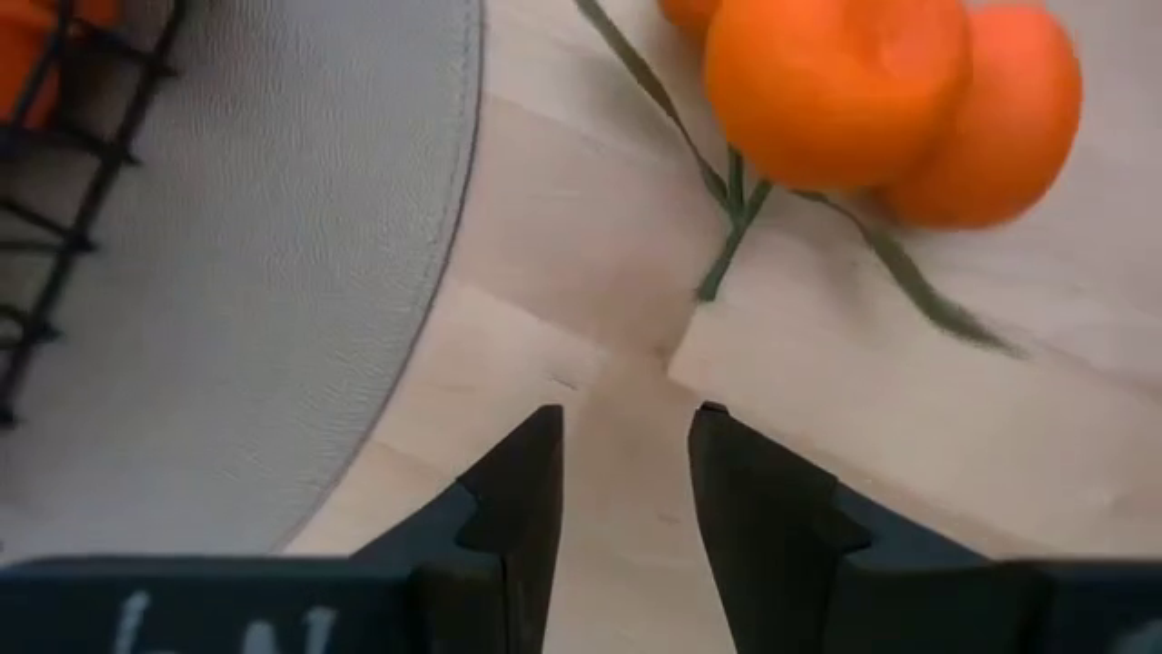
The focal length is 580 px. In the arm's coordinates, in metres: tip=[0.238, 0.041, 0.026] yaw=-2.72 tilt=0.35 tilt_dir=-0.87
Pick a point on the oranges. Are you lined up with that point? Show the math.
Oranges: pixel (886, 95)
Where the gripper would land: (635, 393)
Gap right in the image ~ 0.040 m
Gap up in the image ~ 0.054 m
Image right, in the arm's axes = (cos(yaw), sin(yaw)) = (cos(-2.72), sin(-2.72)) = (-0.912, -0.409)
Image up, in the arm's axes = (-sin(yaw), cos(yaw)) = (0.409, -0.912)
Move = gap right * image right + gap up * image up = 0.040 * (-0.912, -0.409) + 0.054 * (0.409, -0.912) = (-0.014, -0.066) m
New position = tip + move = (0.238, 0.041) + (-0.014, -0.066) = (0.224, -0.025) m
Length of the move = sqrt((-0.014)**2 + (-0.066)**2) = 0.067 m
Lined up (within 0.02 m)? 0.067 >= 0.02, so no
